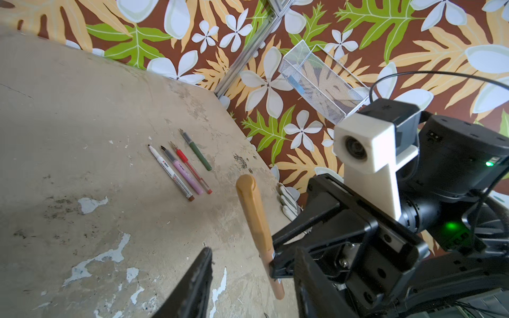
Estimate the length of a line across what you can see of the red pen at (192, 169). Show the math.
True size ≈ 14.0 cm
Edges: (170, 141), (211, 193)
Size in pixels = √((211 − 170)² + (193 − 141)²) = 66 px
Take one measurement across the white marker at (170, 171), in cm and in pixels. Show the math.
True size ≈ 13.1 cm
Edges: (149, 144), (192, 200)
Size in pixels = √((192 − 149)² + (200 − 144)²) = 71 px
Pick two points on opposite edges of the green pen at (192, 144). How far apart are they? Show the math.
True size ≈ 12.8 cm
Edges: (180, 128), (211, 170)
Size in pixels = √((211 − 180)² + (170 − 128)²) = 52 px
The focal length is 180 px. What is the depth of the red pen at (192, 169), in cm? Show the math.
Distance from the camera = focal length × true size / size in pixels = 180 × 14.0 / 66 = 38.2 cm
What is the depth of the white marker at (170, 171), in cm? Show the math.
Distance from the camera = focal length × true size / size in pixels = 180 × 13.1 / 71 = 33.2 cm
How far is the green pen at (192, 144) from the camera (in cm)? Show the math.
Distance from the camera = focal length × true size / size in pixels = 180 × 12.8 / 52 = 44.3 cm
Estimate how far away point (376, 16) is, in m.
0.563
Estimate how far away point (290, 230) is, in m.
0.148
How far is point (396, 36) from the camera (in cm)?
54.5
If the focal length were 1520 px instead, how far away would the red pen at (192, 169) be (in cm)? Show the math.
Distance from the camera = focal length × true size / size in pixels = 1520 × 14.0 / 66 = 322.4 cm
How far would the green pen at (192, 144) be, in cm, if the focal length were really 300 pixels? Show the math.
Distance from the camera = focal length × true size / size in pixels = 300 × 12.8 / 52 = 73.8 cm
